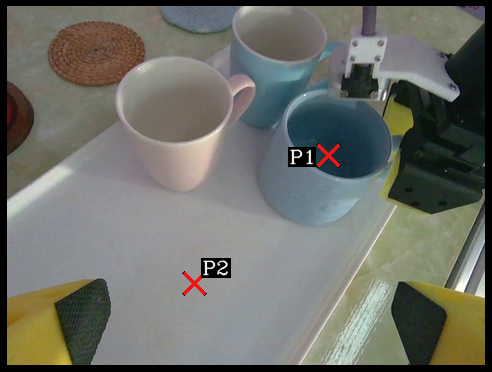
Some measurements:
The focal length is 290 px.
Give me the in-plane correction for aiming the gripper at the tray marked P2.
Left by 1.9 inches / down by 4.8 inches
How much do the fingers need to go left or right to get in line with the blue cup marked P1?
Right by 3.3 inches
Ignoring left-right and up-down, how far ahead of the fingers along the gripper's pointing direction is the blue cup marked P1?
9.0 inches
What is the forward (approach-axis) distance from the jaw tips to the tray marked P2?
4.2 inches
